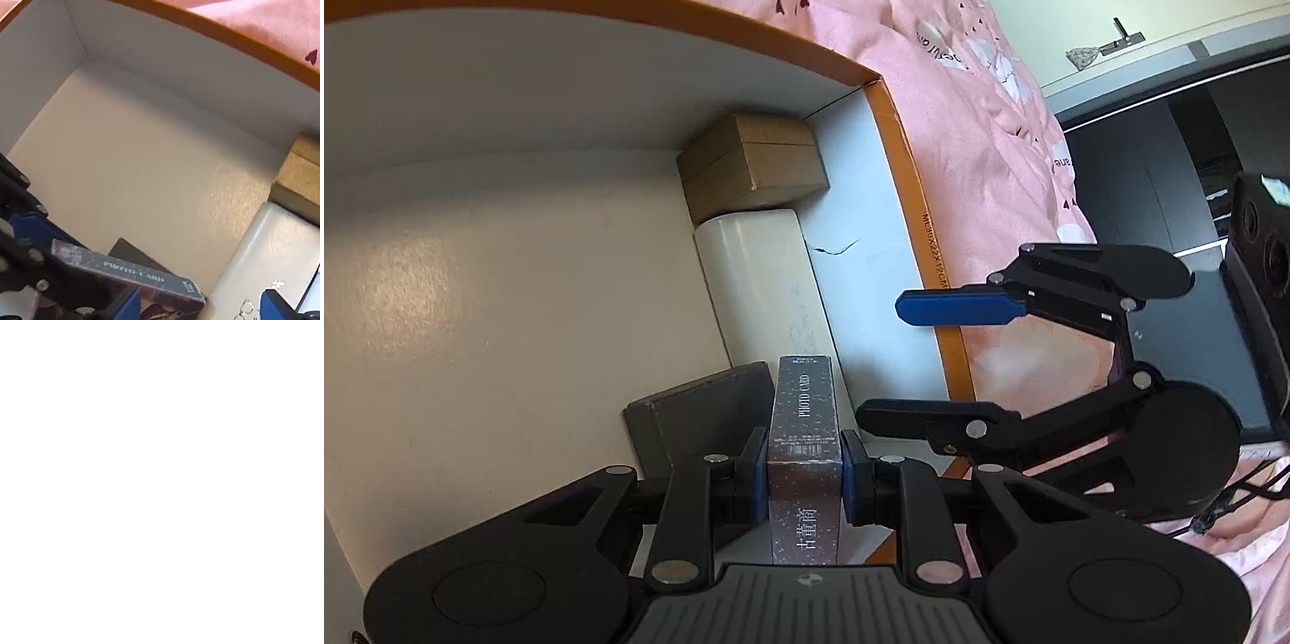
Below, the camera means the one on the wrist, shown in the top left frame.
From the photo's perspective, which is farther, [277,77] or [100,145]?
[100,145]

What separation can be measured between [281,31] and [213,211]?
0.555 feet

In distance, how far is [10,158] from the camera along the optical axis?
0.319 m

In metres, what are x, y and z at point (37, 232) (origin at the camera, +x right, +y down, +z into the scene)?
(-0.062, 0.034, 0.167)

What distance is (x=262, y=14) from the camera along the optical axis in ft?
0.971

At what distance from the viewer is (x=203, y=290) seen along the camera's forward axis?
0.247m

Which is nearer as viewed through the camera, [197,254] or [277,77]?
[277,77]

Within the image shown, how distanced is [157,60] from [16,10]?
0.124 m

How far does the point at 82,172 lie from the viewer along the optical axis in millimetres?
300

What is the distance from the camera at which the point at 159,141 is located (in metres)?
0.300

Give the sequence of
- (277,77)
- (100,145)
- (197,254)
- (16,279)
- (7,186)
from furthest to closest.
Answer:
(100,145) > (197,254) > (277,77) > (7,186) > (16,279)

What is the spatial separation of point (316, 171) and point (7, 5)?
0.354m

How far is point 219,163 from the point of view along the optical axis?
0.930 feet

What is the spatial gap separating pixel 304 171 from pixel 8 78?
0.808 ft

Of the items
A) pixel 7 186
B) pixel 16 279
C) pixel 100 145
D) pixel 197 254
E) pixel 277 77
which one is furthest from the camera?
pixel 100 145

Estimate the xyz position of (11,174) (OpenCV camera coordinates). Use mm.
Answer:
(-81, 6, 181)

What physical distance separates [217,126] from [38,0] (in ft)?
0.614

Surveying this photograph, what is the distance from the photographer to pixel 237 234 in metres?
0.259

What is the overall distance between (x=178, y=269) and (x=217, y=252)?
3.3 cm

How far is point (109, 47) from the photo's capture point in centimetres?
31.1

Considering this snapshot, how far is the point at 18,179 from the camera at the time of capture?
0.598 feet

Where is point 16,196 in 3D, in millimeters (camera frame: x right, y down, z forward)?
(-74, 16, 170)

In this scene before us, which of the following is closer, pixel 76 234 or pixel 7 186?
pixel 7 186
